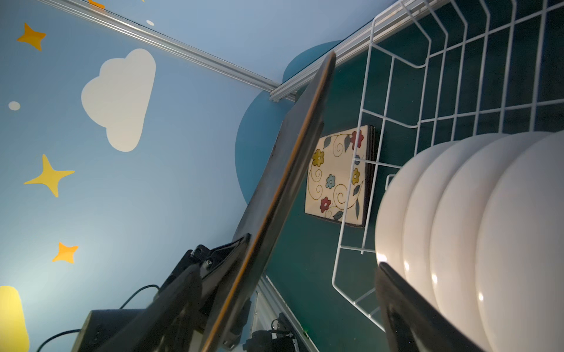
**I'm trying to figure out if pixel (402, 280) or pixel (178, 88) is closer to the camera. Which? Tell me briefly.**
It looks like pixel (402, 280) is nearer.

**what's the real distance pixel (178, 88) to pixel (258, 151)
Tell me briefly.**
The distance is about 35.7 centimetres.

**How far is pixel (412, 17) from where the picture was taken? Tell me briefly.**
Pixel (412, 17) sits about 32.3 centimetres away.

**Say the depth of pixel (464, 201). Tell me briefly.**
14.9 centimetres or so.

